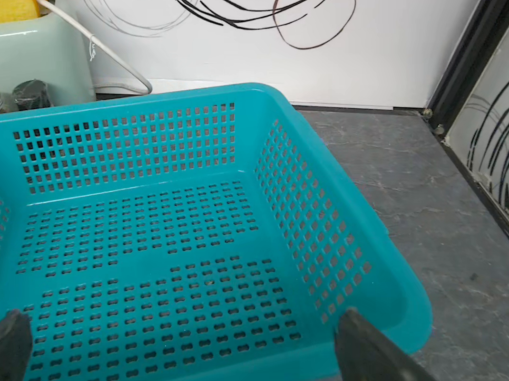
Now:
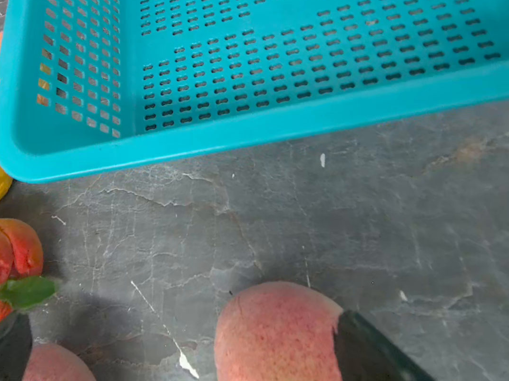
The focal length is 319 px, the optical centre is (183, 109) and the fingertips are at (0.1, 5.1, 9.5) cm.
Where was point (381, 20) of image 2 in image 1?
[216, 281]
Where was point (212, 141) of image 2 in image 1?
out of view
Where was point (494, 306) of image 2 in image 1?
out of view
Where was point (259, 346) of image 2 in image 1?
out of view
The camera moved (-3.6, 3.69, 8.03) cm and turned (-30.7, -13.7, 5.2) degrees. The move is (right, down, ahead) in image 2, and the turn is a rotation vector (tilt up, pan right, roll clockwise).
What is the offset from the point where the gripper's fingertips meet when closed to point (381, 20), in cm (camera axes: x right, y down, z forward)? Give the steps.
Match in image 1: (216, 281)
Lens distortion: small
Corrected for the turn = (216, 281) rotated by (30.7, 13.7, -5.2) degrees = (296, 92)
Shift in x = 296 - 381 = -85 px
Pixels from centre = 296 - 183 = 113 px
Depth = (focal length × move right - pixels from centre × move ahead) / shift = (319 × (-3.6) - 113 × 8.03) / (-85) = (-1148.4 - 907.39) / (-85) = -2055.79 / (-85) = 24.2 cm
Right of the camera ≈ 15.0 cm
Down from the camera ≈ -6.3 cm
From the fingertips = (right, down, depth) - fingertips = (15.0, -6.3, 24.2) - (0.1, 5.1, 9.5) = (14.9, -11.4, 14.7) cm
Would closing now pinch that exact spot? no
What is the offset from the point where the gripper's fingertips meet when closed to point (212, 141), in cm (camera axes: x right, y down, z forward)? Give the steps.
Match in image 1: out of view, so can't triangulate
Depth by eye ≈ 13.5 cm
Right of the camera = (x - centre x) × depth / focal length = (212 - 183) × 13.5 / 319 = 1.2 cm
Down from the camera = (y - centre y) × depth / focal length = (141 - 109) × 13.5 / 319 = 1.4 cm
From the fingertips = (right, down, depth) - fingertips = (1.2, 1.4, 13.5) - (0.1, 5.1, 9.5) = (1.1, -3.7, 4.0) cm
Would closing now pinch that exact spot? no
